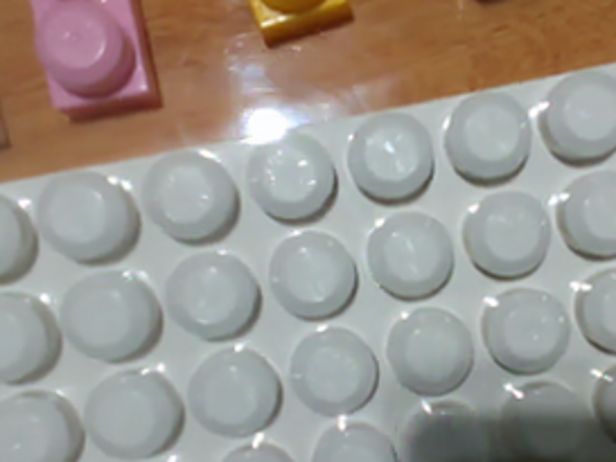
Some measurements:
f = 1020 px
<question>Where along the depth axis is pixel (477, 451), counting from the camera (centimetres)? Reply in plain English.</question>
<answer>In this image, the depth of pixel (477, 451) is roughly 32.2 cm.</answer>
<question>What's the length of the vector from pixel (168, 68) to pixel (477, 451) (centimetres)? Reply in plain English.</question>
<answer>Straight-line distance, pixel (168, 68) to pixel (477, 451): 16.6 cm.</answer>
<question>Please compute the straight-line distance between pixel (147, 125) and pixel (319, 221). Report lengths in centimetres. Reply in plain English.</question>
<answer>Pixel (319, 221) lies at a distance from pixel (147, 125) of about 7.2 cm.</answer>
<question>Report the point-to-point distance between pixel (456, 131) and pixel (143, 327). Report lengths in centimetres. Reply in plain English.</question>
<answer>Measured point to point, pixel (456, 131) and pixel (143, 327) are 11.5 cm apart.</answer>
<question>So how far away from us is pixel (319, 221) in this picture (centimetres)? Reply in plain English.</question>
<answer>Relative to the camera, pixel (319, 221) sits at a depth of 32.9 cm.</answer>
<question>How far away does pixel (143, 327) sit from the point where this was shot (centimetres)? Reply in plain English.</question>
<answer>Pixel (143, 327) has a depth from the camera of 32.0 cm.</answer>
